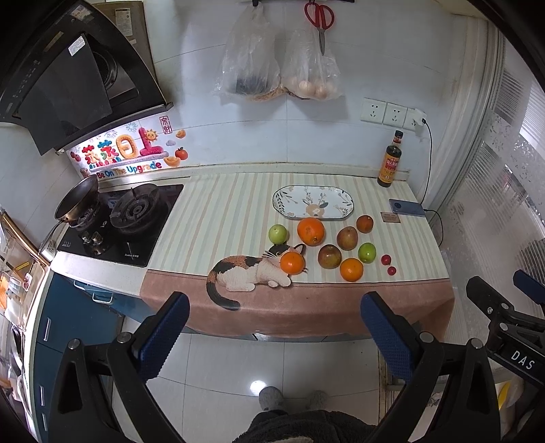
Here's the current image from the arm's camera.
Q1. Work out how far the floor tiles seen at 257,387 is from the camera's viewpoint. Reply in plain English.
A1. Judging by eye, the floor tiles seen at 257,387 are 94.1 centimetres from the camera.

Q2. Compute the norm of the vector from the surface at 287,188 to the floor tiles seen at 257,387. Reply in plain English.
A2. A straight line from the surface at 287,188 to the floor tiles seen at 257,387 would be 105.9 centimetres long.

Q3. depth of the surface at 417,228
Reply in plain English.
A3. From the lens, the surface at 417,228 is about 63.2 centimetres away.

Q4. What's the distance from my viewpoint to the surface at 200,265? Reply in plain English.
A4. The distance from the camera to the surface at 200,265 comes out to 57.9 centimetres.

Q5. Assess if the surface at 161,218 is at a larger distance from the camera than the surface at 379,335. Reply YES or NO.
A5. YES

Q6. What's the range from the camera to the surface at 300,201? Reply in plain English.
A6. Measured from the camera, the surface at 300,201 is 71.2 centimetres away.

